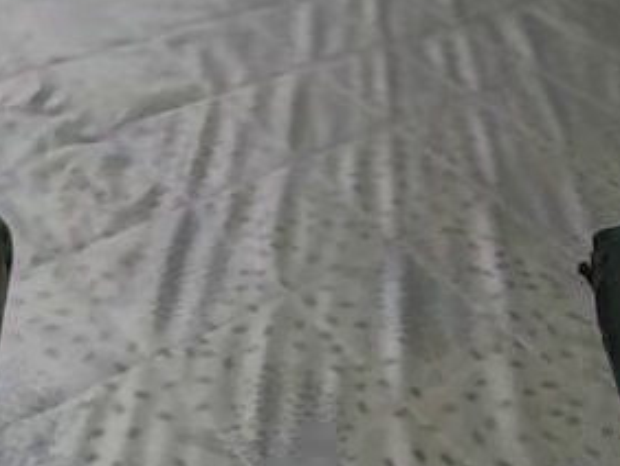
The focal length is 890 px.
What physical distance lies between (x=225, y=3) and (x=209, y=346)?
0.40 m

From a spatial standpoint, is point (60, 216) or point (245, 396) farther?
point (60, 216)

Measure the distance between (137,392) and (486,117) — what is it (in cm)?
39.7

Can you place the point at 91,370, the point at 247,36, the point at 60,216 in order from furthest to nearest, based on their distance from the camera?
the point at 247,36, the point at 60,216, the point at 91,370

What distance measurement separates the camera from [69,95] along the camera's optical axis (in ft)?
2.18

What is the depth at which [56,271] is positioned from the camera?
534 millimetres

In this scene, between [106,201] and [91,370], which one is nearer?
[91,370]

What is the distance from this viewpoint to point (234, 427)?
476 millimetres

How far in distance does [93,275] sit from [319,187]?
0.18 m

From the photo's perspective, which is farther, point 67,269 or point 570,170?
point 570,170

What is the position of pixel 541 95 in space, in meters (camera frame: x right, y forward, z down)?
(0.198, 0.785, -0.118)

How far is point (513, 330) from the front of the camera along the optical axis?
0.57 m

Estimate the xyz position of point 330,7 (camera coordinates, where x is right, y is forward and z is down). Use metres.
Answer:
(0.018, 0.831, -0.209)

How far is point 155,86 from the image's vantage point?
692 millimetres

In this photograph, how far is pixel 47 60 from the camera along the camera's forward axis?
693 millimetres

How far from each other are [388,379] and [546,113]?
1.122 ft

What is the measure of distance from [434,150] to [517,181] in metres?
0.07

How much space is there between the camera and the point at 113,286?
21.01 inches

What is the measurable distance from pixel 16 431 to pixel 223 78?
358 millimetres

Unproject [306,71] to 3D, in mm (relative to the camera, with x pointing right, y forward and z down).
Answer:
(-4, 744, -134)

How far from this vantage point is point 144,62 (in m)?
0.71

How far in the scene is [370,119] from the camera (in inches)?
27.92

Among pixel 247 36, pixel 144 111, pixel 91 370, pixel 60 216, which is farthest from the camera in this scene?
pixel 247 36
